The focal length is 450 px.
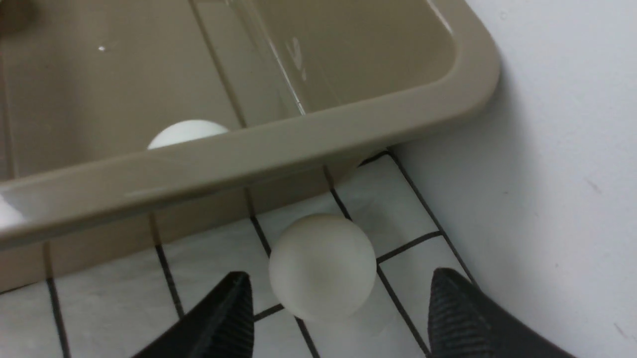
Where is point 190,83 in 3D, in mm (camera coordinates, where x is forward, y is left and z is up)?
(228, 69, 52)

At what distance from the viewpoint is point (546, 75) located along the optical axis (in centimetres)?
14.0

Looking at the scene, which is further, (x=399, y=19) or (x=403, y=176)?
(x=403, y=176)

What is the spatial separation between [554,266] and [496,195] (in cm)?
3.3

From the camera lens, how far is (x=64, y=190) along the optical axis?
0.307 ft

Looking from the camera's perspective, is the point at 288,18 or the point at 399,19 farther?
the point at 288,18

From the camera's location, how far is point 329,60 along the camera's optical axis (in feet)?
0.715

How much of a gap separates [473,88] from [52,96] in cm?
18.8

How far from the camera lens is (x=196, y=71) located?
0.233 meters

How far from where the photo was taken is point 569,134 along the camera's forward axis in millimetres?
138

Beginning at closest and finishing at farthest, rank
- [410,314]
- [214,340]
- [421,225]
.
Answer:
[214,340] → [410,314] → [421,225]

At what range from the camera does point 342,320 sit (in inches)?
7.09

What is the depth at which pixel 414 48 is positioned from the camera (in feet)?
0.531

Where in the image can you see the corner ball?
(322,266)

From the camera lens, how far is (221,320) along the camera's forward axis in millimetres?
90

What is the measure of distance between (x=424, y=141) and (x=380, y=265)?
61 mm

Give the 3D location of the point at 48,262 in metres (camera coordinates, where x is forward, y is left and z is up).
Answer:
(0.149, 0.092, -0.025)

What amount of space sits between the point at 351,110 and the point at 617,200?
81 millimetres
